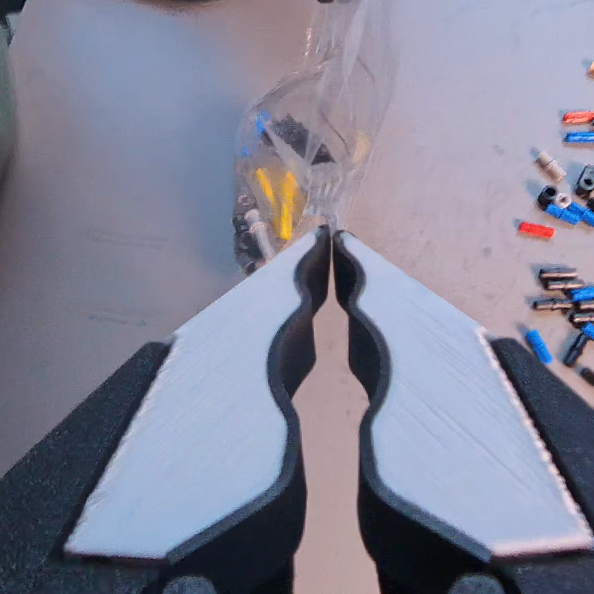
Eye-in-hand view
[request] Find the distance between the surface at (332, 241) and the surface at (562, 284).
[reply] The real-world distance between the surface at (332, 241) and the surface at (562, 284) is approximately 0.150 m.
[request] If I drew a straight line from the surface at (108, 278) to the surface at (326, 70), how long would it be?
[reply] The surface at (326, 70) lies at a distance from the surface at (108, 278) of about 0.150 m.
[request] Find the distance between the surface at (326, 70) and the camera.
[reply] As far as I can tell, the surface at (326, 70) is 0.159 m from the camera.
[request] Is the camera closer to the surface at (560, 485) than to the surface at (332, 241)? Yes or no?
[reply] Yes.
[request] distance camera the surface at (108, 278)
[reply] The camera sees the surface at (108, 278) at a depth of 0.261 m.
